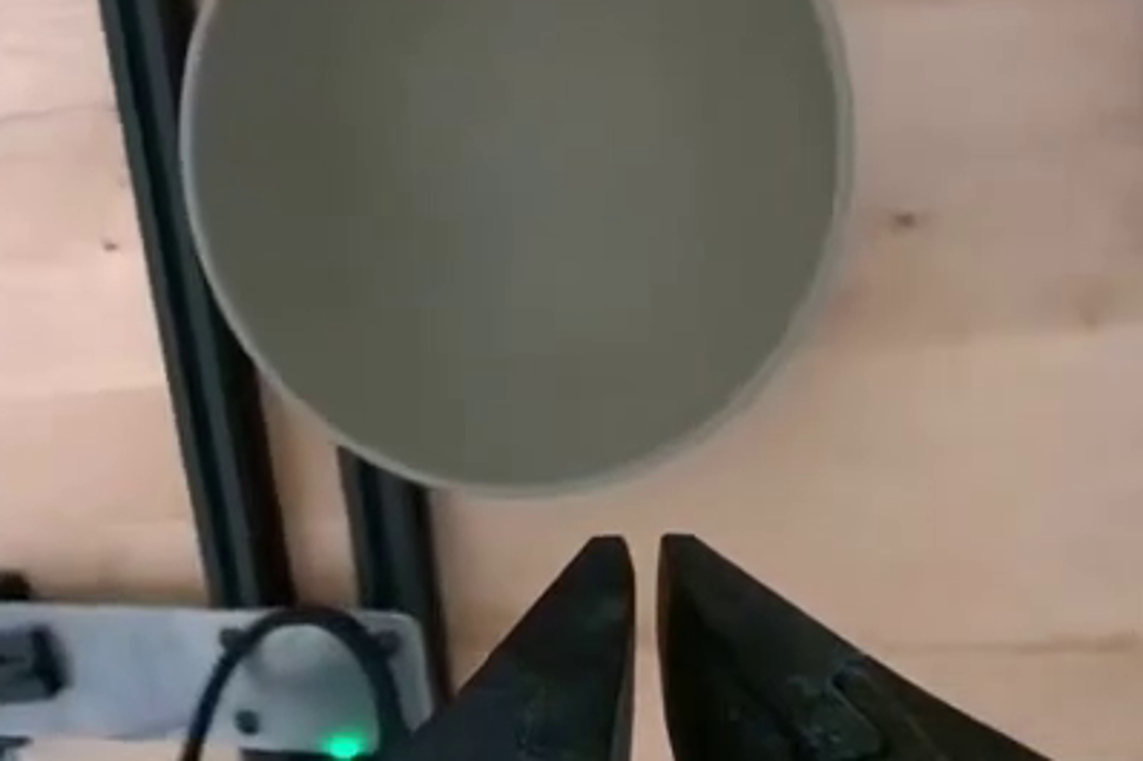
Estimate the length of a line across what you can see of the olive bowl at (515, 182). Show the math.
True size ≈ 14.3 cm
Edge pixels: (185, 193), (848, 193)
Size in the image = 848 - 185 = 663 px
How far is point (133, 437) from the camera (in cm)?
30.8
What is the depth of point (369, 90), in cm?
23.4
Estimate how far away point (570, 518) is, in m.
0.28
